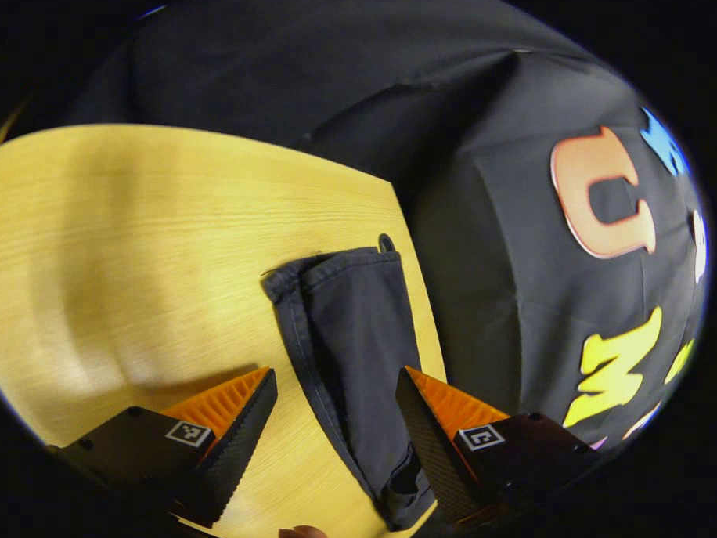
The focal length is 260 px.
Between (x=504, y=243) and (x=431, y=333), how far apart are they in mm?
266

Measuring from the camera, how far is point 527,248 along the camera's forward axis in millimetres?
412

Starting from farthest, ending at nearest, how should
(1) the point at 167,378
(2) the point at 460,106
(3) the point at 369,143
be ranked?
(3) the point at 369,143 > (2) the point at 460,106 > (1) the point at 167,378

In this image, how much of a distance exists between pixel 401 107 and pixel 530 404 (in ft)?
2.79

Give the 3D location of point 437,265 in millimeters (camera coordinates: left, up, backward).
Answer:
(-170, 8, -522)

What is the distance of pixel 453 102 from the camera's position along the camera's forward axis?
0.40m

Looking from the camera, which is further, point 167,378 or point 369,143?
point 369,143

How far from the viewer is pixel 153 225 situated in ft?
0.53

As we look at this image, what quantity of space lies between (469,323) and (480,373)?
0.15 m

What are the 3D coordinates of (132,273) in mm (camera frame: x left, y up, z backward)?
(184, -3, -143)

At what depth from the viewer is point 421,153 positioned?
0.49m

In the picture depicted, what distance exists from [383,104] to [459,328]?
59.8 centimetres

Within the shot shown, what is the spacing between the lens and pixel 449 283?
511mm

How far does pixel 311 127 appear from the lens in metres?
0.54

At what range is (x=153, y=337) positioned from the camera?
0.474 ft

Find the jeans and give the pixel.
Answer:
(349, 341)

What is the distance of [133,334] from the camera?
0.13m
